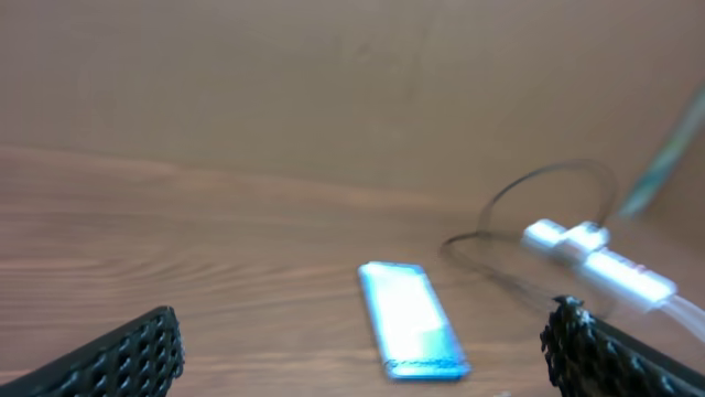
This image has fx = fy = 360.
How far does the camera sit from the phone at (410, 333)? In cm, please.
roughly 35.3 centimeters
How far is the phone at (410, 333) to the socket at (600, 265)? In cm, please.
roughly 39.6 centimeters
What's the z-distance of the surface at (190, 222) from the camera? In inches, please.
roughly 17.4 inches
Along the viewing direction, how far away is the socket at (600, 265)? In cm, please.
roughly 56.1 centimeters
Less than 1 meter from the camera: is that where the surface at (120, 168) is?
yes
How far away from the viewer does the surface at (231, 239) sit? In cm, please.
roughly 43.2 centimeters
